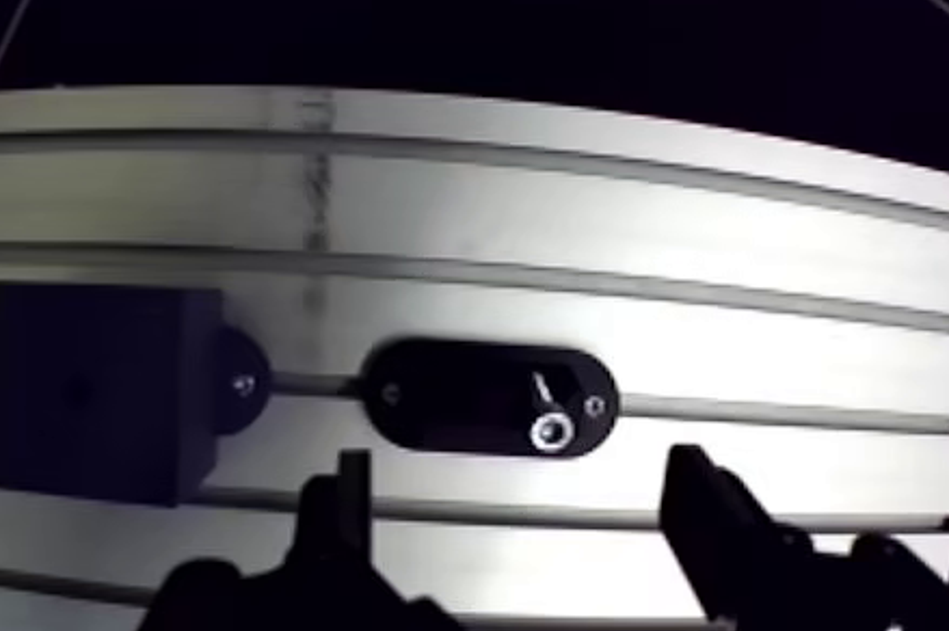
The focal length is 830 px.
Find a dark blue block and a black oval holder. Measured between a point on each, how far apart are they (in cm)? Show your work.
Dark blue block: pixel (91, 387), depth ≈ 27.3 cm
Black oval holder: pixel (491, 398), depth ≈ 32.5 cm
Gap across the image ≈ 14.3 cm
Depth gap = 32.5 − 27.3 = 5.2 cm
Total distance = √(gap across the image² + depth gap²) = √(14.3² + 5.2²) = 15.2 cm
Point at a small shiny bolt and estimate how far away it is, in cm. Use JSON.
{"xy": [550, 431], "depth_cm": 29.8}
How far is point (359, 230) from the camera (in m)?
0.334
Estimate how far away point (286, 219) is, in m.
0.334
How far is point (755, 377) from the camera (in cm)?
33.7
